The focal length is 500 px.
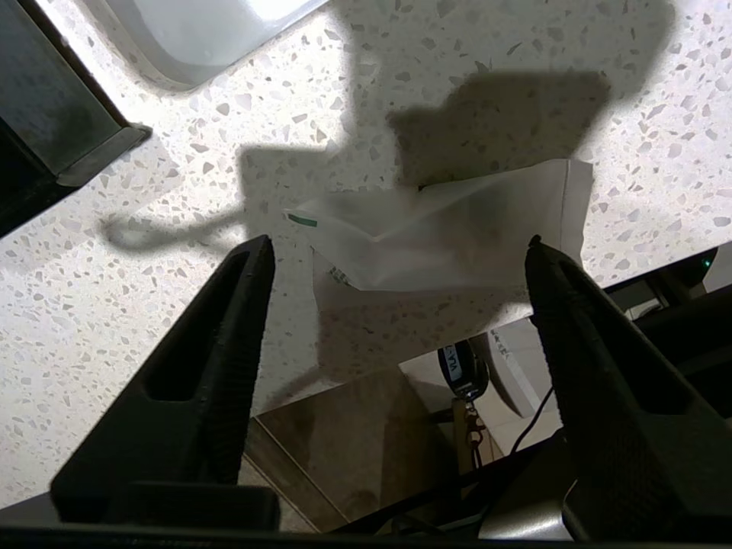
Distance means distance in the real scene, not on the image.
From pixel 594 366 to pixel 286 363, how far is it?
14.4cm

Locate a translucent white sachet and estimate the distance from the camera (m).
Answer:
[466, 228], 0.156 m

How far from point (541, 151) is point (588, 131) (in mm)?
15

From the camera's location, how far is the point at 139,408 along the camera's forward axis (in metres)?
0.078

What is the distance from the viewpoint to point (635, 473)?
7.6 cm

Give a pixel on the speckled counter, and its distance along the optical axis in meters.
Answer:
(24,319), 0.211 meters

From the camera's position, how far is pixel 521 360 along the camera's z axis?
109.1cm

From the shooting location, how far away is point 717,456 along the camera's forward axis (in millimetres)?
72

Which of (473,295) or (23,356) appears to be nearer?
(473,295)

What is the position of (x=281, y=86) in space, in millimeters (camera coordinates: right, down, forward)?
(-27, -60, 155)

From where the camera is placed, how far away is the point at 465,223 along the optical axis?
0.156m

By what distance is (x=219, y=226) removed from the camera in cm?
18.2

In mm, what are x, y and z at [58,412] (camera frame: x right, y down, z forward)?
(-153, 69, 240)

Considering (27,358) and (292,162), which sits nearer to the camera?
(292,162)

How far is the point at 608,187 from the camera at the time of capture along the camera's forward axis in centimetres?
16.1

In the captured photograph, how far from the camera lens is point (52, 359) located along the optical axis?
222mm

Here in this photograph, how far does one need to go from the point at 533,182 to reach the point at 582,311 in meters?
0.062

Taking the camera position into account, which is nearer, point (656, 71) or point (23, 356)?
point (656, 71)

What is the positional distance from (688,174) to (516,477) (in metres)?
0.205
